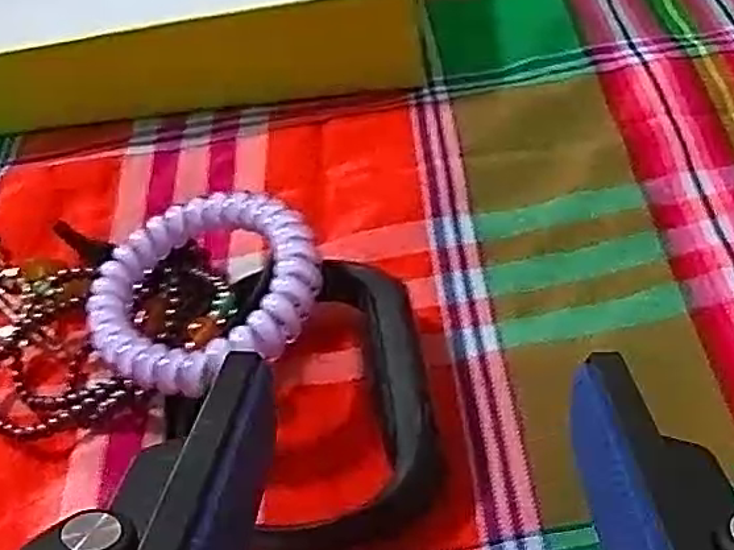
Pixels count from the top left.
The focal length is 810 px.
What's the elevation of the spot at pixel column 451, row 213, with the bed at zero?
~0.000 m
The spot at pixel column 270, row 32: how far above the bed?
~0.023 m
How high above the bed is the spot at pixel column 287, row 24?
~0.024 m
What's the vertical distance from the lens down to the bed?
~0.145 m
